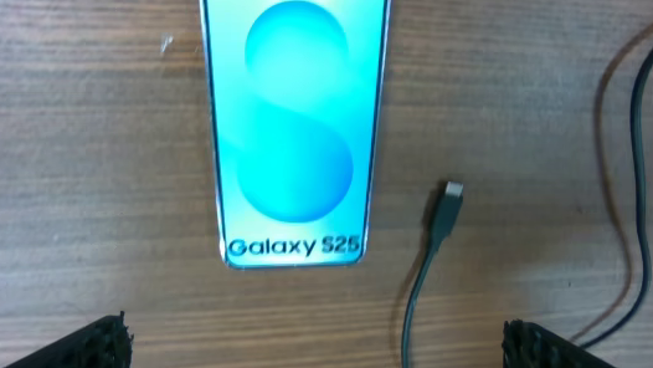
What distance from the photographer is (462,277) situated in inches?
9.18

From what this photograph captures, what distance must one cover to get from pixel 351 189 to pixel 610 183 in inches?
5.89

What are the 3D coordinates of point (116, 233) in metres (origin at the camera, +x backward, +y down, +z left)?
(-0.187, 0.023, 0.099)

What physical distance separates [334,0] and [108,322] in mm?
130

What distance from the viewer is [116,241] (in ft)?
0.620

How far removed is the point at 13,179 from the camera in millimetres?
170

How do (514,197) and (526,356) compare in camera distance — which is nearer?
(526,356)

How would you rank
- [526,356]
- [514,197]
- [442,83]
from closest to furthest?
[526,356] < [442,83] < [514,197]

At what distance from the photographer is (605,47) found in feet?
0.617

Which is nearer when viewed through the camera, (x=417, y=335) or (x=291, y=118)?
(x=291, y=118)

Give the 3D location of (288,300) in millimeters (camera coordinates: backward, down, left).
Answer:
(-220, 64, 21)

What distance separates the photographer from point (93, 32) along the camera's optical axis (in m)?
0.153

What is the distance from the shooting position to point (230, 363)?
0.232 metres

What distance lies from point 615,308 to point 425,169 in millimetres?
185

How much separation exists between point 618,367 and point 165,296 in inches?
12.82

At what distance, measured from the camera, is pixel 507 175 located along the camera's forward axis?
209mm

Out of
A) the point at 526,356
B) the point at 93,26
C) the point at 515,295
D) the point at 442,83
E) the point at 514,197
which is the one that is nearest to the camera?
the point at 526,356

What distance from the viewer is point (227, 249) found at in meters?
0.191

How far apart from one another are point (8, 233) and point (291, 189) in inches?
5.12

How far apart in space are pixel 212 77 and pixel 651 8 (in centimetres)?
19.7

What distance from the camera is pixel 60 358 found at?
0.070 metres

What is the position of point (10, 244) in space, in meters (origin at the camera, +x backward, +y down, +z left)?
(-0.181, 0.028, 0.145)
